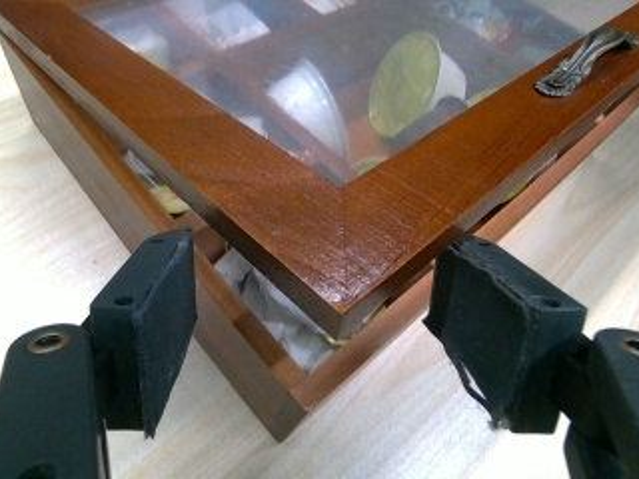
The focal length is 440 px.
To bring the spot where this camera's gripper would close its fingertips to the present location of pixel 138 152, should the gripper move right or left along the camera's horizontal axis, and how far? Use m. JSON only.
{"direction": "left", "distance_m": 0.043}

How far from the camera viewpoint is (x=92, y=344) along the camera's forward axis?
0.213 feet

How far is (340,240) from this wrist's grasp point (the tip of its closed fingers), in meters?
0.035

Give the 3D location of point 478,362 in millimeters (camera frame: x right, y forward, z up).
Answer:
(29, 82, -22)

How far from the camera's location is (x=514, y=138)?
0.104m

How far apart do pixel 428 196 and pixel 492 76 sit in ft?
0.495

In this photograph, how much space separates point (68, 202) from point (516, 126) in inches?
6.95

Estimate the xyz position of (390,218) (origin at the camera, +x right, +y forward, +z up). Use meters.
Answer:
(0.013, 0.084, 0.004)

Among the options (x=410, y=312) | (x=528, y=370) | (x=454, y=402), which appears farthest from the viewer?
(x=454, y=402)

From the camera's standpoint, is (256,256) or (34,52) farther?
(34,52)

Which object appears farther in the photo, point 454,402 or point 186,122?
point 454,402

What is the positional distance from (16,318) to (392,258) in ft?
0.486

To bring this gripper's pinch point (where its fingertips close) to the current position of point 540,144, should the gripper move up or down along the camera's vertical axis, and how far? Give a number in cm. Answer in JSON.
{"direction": "up", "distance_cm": 2.9}

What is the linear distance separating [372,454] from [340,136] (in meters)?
0.117

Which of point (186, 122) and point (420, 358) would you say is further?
point (420, 358)

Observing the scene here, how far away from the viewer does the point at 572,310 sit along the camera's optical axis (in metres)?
0.069

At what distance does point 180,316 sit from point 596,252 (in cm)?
22.5

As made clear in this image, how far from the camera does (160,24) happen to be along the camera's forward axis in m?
0.193

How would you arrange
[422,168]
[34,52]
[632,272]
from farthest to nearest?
1. [632,272]
2. [34,52]
3. [422,168]

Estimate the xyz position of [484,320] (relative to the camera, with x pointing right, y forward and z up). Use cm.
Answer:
(2.9, 8.0, -1.4)

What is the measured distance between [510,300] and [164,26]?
0.623 ft

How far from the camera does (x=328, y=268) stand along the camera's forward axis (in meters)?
0.076

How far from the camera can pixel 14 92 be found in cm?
21.4

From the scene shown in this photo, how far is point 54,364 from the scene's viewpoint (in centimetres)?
5.7

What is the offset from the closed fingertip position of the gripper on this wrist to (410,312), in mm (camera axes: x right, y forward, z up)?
(25, 4, -12)

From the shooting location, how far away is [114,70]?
0.117m

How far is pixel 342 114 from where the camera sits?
17.8cm
